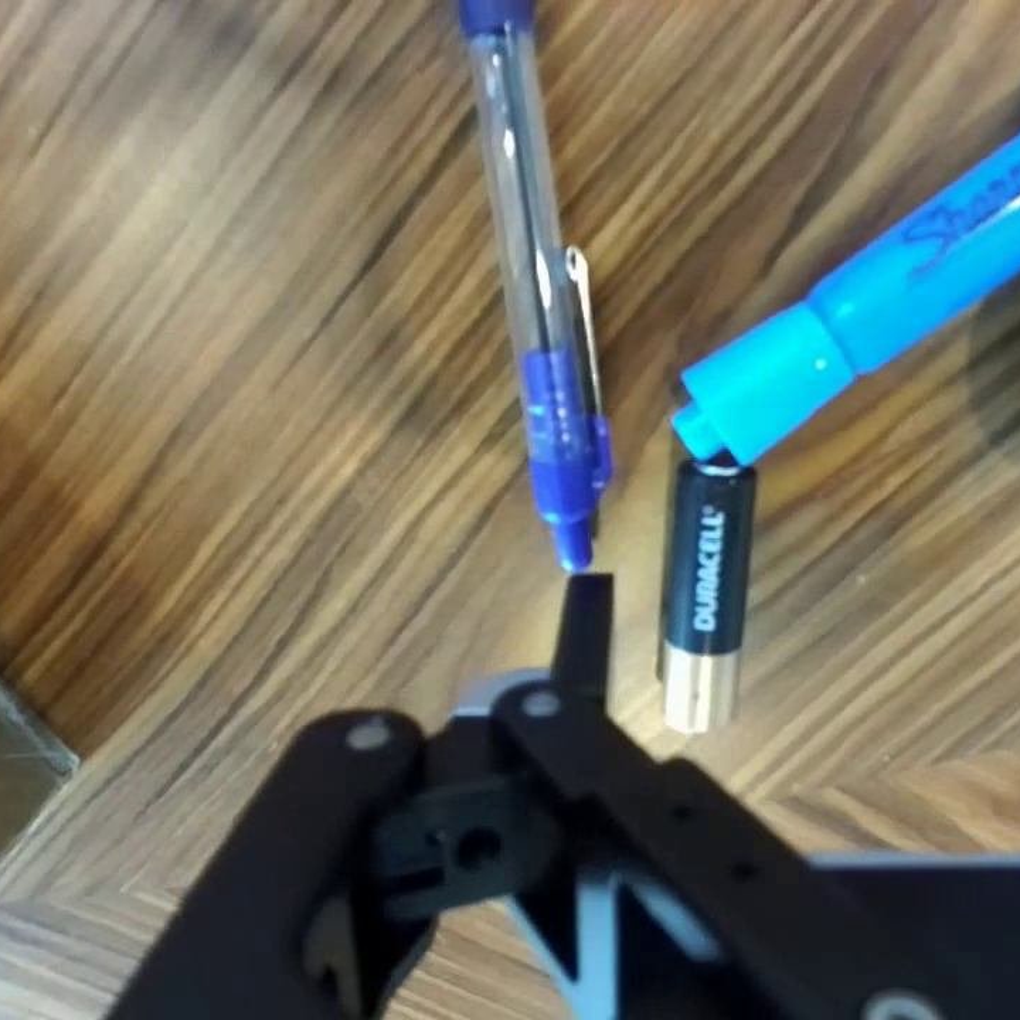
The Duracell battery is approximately 0.6 inches in width.
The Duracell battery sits 7.2 inches from the camera.
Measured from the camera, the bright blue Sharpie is 6.3 inches away.
